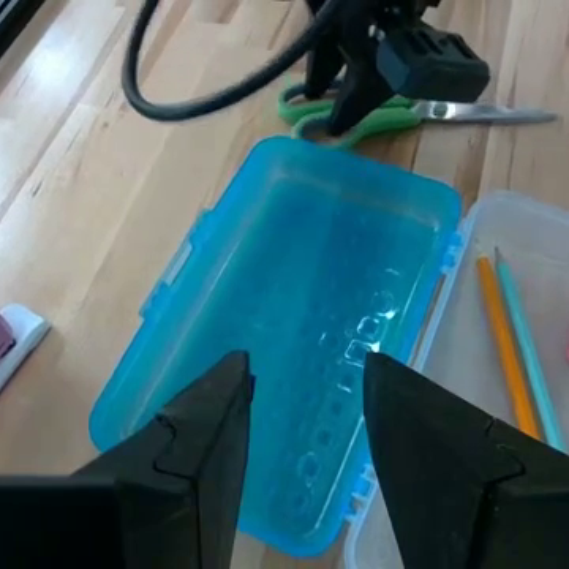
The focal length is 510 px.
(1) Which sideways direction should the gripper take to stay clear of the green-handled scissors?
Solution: left
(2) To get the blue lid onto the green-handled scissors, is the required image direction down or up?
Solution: up
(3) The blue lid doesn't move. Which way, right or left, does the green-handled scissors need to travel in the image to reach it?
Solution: left
